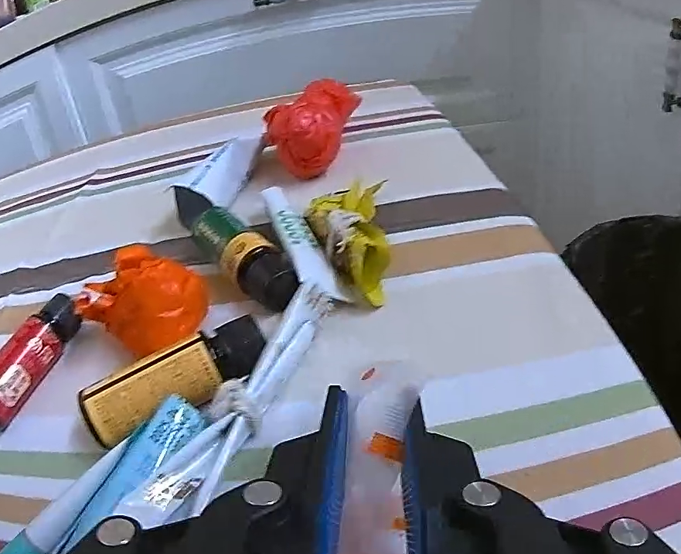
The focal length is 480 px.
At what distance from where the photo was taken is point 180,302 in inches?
6.88

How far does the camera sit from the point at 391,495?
106mm

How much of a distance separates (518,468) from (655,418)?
52 millimetres

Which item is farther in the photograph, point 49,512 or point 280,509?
point 49,512

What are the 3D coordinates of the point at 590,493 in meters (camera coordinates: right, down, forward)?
(0.072, 0.063, 0.115)

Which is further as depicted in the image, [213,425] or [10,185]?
[10,185]

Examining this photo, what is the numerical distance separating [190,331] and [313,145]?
14.0cm

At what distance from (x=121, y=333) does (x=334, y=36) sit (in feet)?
2.18

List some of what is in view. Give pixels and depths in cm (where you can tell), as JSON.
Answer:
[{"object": "grey-white tube", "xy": [219, 181], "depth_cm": 26.0}, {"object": "green-labelled bottle", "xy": [242, 251], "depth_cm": 20.1}, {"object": "red crumpled bag", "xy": [311, 127], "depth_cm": 26.6}, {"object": "clear snack wrapper", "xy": [381, 483]}]

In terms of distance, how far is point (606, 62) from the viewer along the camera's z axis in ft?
1.85

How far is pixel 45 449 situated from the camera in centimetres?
15.6

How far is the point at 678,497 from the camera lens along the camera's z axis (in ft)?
0.34

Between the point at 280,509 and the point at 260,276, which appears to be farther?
the point at 260,276

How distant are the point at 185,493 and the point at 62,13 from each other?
764 millimetres

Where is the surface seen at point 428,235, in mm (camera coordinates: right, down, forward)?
(42, -20, 224)

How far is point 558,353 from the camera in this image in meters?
0.16

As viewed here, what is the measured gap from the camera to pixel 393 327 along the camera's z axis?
0.596ft

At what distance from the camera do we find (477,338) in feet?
0.56
